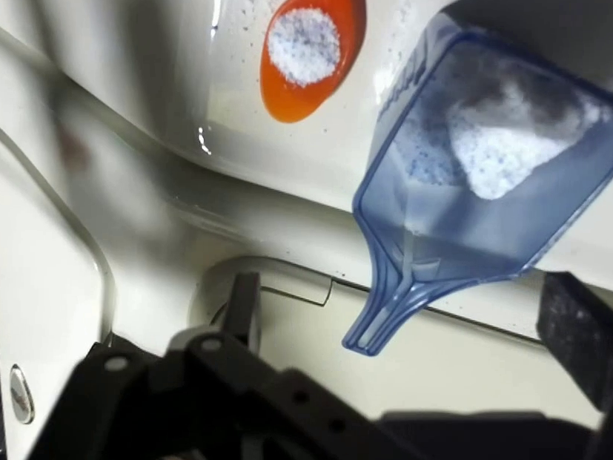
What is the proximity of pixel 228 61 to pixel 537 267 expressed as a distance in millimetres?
184

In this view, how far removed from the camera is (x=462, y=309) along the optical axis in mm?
297

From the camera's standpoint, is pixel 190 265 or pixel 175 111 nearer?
pixel 175 111

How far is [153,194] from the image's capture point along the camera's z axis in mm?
277

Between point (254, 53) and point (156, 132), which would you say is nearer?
point (254, 53)

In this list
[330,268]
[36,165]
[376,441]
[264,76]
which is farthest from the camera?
[36,165]

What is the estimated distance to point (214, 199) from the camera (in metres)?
0.27

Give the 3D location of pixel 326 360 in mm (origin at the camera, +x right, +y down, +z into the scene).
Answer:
(12, 76, 318)

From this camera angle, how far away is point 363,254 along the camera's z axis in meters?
0.28

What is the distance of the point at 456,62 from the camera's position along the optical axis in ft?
0.53

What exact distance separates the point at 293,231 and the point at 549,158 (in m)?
0.14

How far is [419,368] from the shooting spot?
319mm

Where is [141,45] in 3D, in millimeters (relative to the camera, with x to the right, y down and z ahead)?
(-73, -81, 239)

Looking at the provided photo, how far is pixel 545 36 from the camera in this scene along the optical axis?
0.20 meters

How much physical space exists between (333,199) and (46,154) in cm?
17.3

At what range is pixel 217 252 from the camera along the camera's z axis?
11.44 inches

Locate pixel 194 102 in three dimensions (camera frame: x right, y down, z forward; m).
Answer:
(-0.050, -0.057, 0.243)

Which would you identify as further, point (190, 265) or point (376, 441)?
point (190, 265)

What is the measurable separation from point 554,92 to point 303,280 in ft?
0.53

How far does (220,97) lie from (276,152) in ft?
0.12

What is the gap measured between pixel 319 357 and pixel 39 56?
0.23m

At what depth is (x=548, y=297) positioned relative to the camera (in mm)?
159

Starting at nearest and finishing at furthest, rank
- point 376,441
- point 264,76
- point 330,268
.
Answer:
point 376,441
point 264,76
point 330,268
